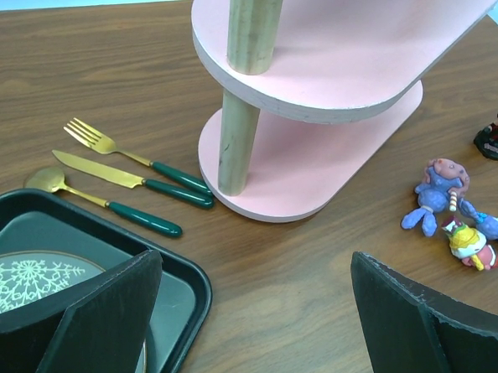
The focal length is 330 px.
### How far forward along the gripper's axis does the purple bunny @ 446,176 sit relative to the gripper's fingertips?
Roughly 202 mm.

### distance gripper fingertips→the black tray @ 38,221?
The black tray is 300 mm away.

### If the gripper were to line up with the purple bunny @ 446,176, would it shift left or right?
I'd say right.

